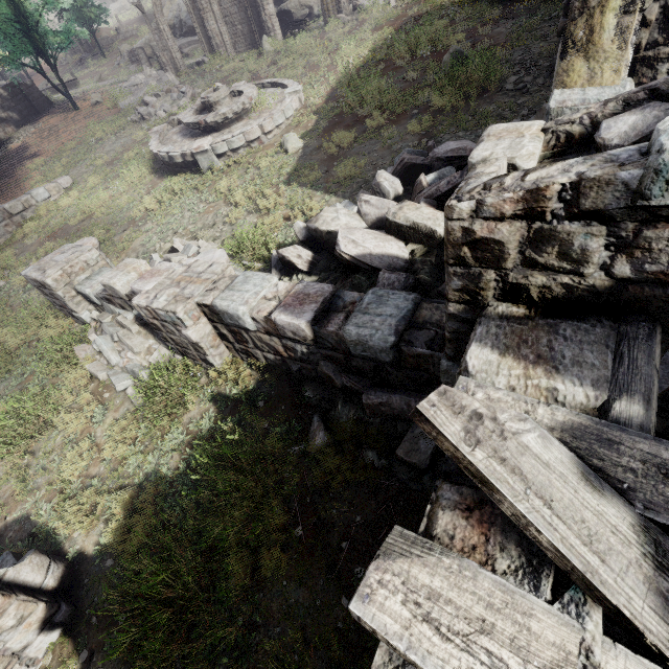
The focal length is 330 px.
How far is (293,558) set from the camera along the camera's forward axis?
3.91m

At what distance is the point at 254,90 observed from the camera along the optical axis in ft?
40.4

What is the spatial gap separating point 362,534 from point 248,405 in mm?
2644

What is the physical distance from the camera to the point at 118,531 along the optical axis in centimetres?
487

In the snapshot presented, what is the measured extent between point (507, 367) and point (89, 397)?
7816 mm

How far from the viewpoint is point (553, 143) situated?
94.0 inches

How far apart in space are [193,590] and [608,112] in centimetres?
590

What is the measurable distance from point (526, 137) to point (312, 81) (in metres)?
14.6

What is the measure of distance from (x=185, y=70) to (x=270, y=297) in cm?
2673

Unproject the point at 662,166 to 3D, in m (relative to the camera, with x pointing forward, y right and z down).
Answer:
(1.39, 1.36, -0.70)

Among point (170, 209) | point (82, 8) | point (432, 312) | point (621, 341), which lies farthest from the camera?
point (82, 8)

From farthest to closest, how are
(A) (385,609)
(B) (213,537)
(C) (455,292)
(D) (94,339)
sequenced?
(D) (94,339) > (B) (213,537) > (C) (455,292) > (A) (385,609)

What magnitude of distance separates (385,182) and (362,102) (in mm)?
5794

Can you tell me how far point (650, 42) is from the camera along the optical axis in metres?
4.11

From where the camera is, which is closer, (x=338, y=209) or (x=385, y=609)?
(x=385, y=609)

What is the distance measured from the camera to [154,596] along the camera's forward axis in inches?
159

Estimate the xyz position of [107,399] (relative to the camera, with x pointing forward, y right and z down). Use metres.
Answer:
(6.79, -4.61, 1.33)

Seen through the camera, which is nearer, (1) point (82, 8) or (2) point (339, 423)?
(2) point (339, 423)

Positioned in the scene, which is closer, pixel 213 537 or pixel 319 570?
pixel 319 570

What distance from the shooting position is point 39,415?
22.8ft

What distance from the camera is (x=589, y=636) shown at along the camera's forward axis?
3.47 ft

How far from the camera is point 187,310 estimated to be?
5227 mm

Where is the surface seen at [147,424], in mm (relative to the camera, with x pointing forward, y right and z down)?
(5785, -3227, 1564)
